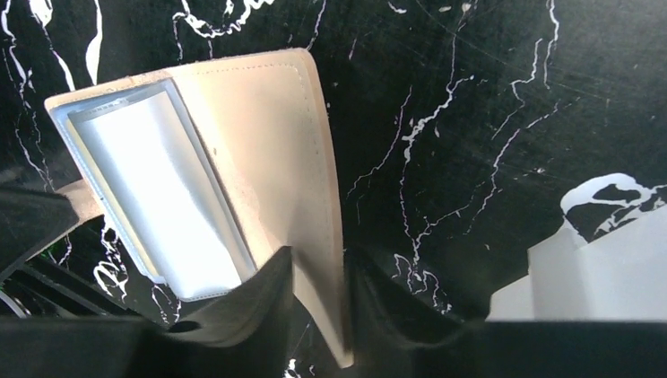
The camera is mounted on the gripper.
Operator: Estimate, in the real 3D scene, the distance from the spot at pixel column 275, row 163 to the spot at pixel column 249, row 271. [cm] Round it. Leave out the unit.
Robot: 6
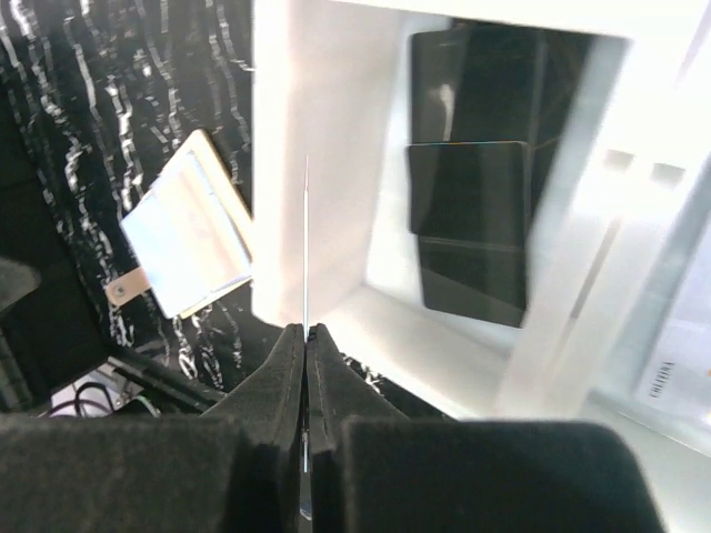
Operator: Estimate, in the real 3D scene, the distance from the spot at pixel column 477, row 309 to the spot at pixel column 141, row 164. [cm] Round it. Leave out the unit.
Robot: 29
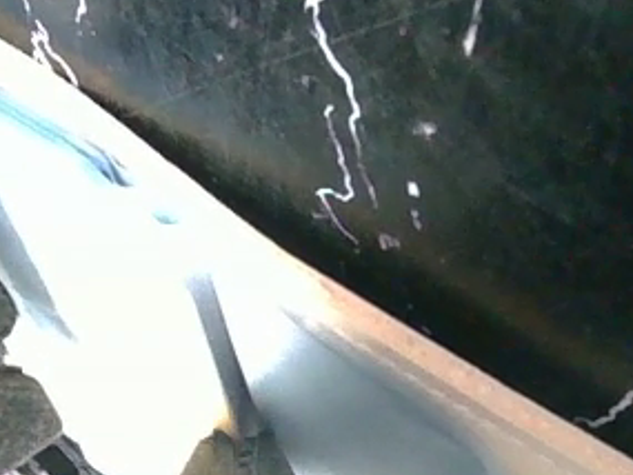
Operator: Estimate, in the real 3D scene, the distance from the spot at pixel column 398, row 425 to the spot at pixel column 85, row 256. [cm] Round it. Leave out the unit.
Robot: 5
